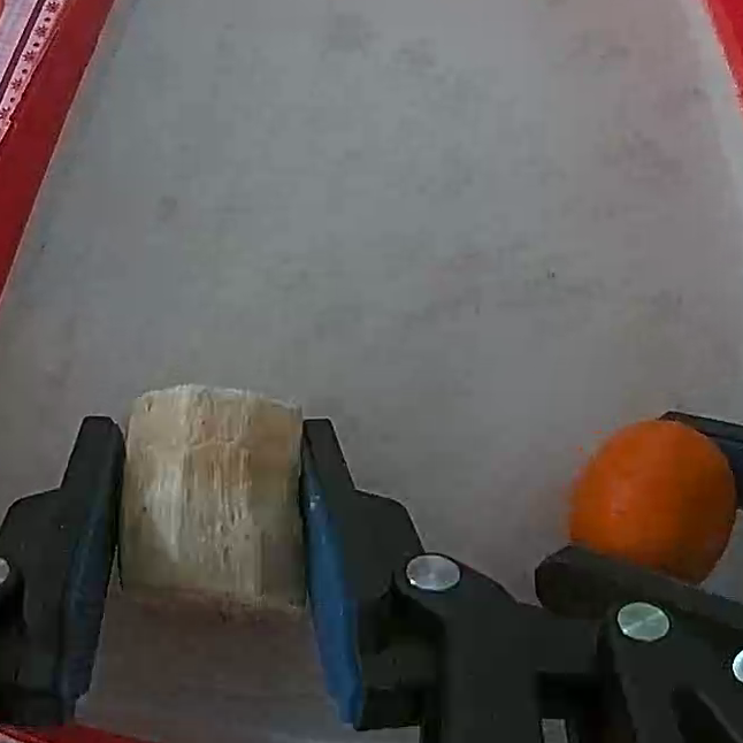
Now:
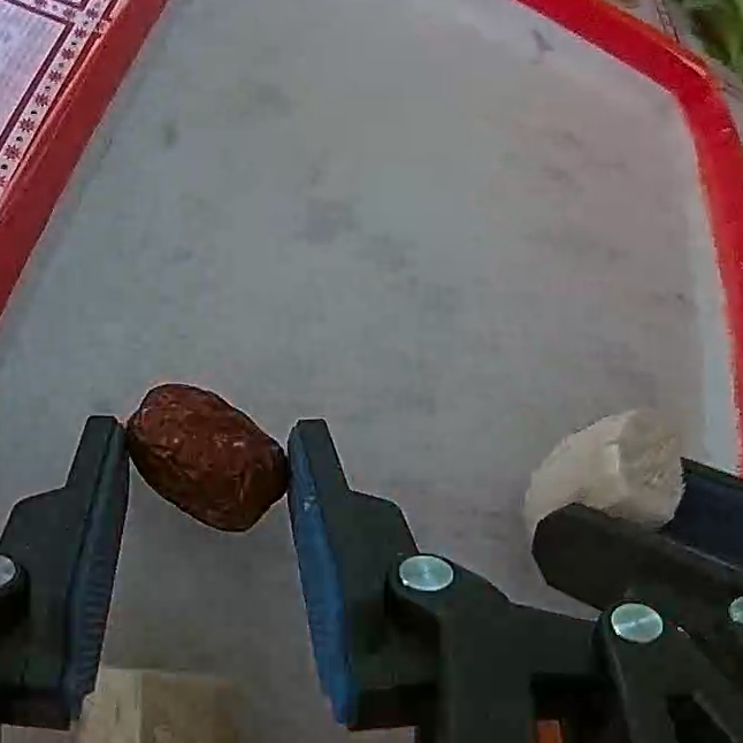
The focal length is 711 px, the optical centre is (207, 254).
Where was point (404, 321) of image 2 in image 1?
[434, 109]
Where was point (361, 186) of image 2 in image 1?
[377, 3]
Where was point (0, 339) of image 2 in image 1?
[64, 156]
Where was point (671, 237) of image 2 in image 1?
[677, 39]
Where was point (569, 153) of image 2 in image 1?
out of view
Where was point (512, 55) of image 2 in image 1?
out of view
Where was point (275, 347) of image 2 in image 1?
[319, 137]
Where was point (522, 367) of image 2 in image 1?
[552, 146]
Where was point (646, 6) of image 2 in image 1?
out of view
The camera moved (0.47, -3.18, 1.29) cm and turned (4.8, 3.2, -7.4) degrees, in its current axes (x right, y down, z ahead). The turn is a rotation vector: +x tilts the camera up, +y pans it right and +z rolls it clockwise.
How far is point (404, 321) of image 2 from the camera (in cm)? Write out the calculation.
Same point in image 1: (434, 109)
Lens distortion: too large to triangulate
Estimated depth ≈ 16.7 cm
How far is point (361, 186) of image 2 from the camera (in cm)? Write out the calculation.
Same point in image 1: (377, 3)
Lens distortion: too large to triangulate
Estimated depth ≈ 18.6 cm
